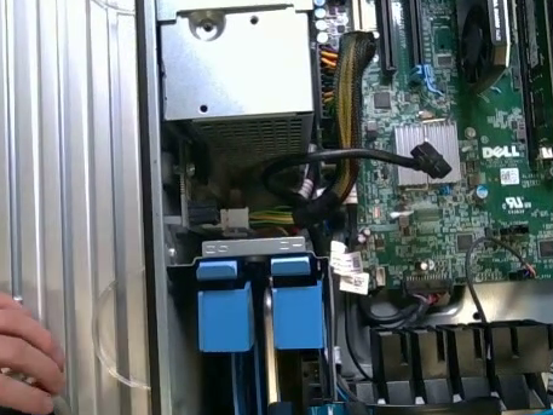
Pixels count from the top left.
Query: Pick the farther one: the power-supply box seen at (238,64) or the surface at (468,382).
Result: the surface at (468,382)
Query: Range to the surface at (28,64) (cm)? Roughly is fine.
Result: 39 cm
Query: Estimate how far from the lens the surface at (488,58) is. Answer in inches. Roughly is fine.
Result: 11 in
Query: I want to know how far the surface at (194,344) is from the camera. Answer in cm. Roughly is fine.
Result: 23 cm
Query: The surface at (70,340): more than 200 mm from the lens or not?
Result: yep
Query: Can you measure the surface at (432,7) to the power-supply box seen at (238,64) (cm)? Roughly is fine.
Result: 22 cm
